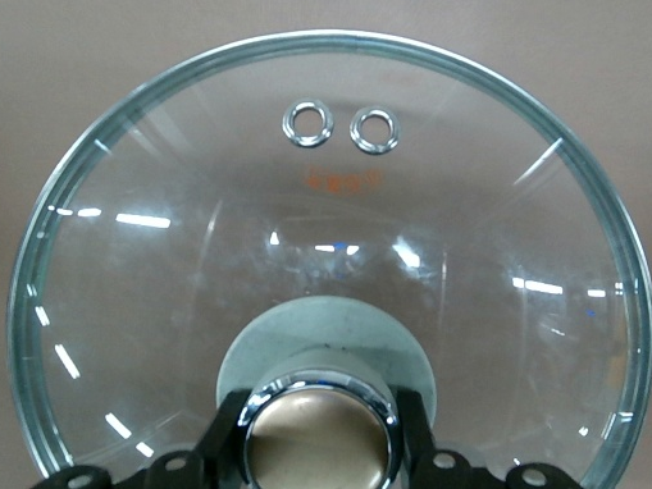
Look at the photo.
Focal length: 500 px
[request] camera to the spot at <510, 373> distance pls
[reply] Around 0.262 m.
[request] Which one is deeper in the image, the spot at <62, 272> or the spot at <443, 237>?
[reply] The spot at <443, 237>.
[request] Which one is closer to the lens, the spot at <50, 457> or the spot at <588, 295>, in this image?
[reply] The spot at <50, 457>.
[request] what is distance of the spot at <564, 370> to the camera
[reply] Around 0.235 m.
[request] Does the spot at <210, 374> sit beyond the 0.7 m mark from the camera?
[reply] No.
